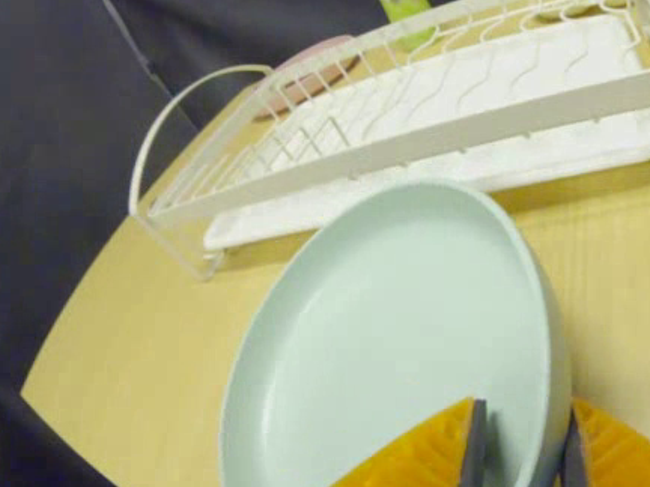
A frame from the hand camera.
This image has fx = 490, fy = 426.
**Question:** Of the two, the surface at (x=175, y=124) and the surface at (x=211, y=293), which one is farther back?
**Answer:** The surface at (x=175, y=124)

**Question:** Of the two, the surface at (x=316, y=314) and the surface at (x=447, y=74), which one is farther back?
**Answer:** The surface at (x=447, y=74)

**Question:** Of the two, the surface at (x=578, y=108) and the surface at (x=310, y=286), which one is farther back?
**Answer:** The surface at (x=310, y=286)

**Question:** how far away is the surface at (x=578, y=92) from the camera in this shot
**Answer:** Around 7 inches

